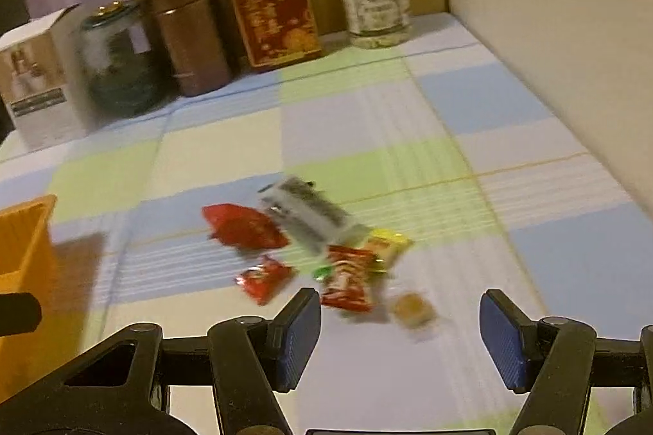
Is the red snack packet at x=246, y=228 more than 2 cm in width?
yes
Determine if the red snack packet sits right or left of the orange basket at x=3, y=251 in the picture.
right
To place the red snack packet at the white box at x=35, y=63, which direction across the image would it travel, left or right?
left
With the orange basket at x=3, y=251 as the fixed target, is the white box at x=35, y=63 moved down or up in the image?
down
